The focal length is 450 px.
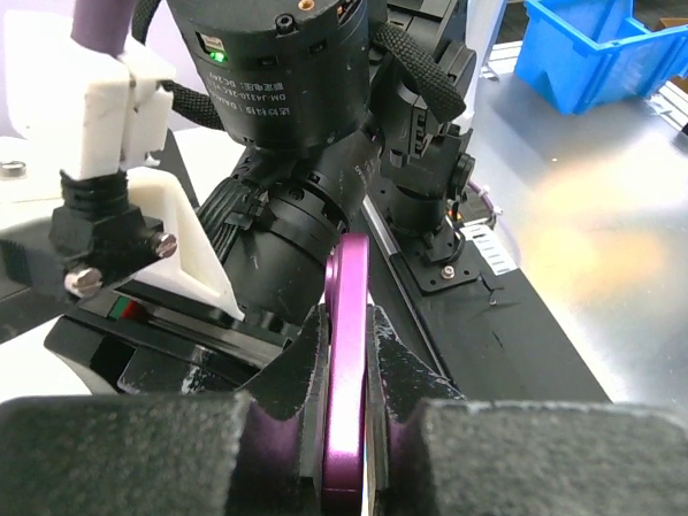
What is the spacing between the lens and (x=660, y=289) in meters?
0.486

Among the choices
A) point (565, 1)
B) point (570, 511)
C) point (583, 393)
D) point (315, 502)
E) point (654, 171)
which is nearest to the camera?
point (570, 511)

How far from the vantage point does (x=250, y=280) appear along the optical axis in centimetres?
15.7

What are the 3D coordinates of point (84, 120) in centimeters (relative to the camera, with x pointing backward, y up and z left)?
(-8.1, 2.5, 4.6)

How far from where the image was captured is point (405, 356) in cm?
9.9

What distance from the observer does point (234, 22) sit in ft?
0.383

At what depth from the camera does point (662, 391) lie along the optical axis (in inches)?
16.25

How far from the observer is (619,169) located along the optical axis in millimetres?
606

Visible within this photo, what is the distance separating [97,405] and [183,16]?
11.5 centimetres

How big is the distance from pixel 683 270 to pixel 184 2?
0.583 m

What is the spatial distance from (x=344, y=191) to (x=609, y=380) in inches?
14.56

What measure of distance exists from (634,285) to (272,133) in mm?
487

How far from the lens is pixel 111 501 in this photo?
0.030 meters

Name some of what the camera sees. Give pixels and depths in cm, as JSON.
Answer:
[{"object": "blue bin", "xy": [605, 45], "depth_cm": 58.4}, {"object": "purple phone", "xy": [350, 280], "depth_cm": 11.0}]

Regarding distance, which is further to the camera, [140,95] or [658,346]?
[658,346]

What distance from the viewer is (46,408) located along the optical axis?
0.112 ft

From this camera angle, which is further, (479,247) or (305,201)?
(479,247)

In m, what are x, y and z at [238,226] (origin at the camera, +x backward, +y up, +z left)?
(-0.165, 0.011, 0.038)
